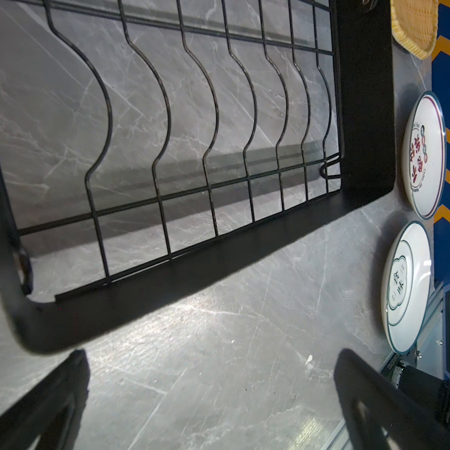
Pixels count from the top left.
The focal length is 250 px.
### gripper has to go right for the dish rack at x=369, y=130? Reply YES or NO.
YES

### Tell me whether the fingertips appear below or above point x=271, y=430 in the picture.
above

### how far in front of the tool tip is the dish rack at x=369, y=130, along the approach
7.3 in

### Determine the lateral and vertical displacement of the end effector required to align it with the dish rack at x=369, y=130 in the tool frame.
right 5.7 in; up 2.1 in

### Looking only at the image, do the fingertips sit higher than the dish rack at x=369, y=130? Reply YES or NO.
NO

